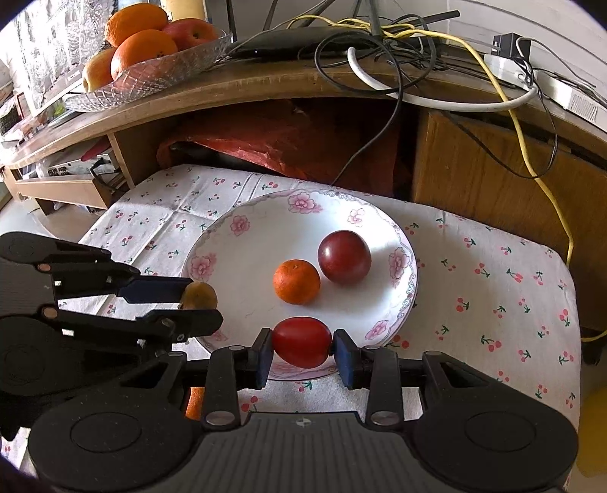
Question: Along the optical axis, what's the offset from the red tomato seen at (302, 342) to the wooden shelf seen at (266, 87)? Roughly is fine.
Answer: 8 cm farther.

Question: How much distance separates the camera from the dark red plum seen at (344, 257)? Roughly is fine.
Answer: Roughly 20 cm.

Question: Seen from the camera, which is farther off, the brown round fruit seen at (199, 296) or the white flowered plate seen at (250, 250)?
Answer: The white flowered plate is farther.

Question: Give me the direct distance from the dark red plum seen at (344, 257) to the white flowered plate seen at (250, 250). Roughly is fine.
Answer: That's roughly 9 cm.

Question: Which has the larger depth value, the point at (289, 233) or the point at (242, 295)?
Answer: That's the point at (289, 233).

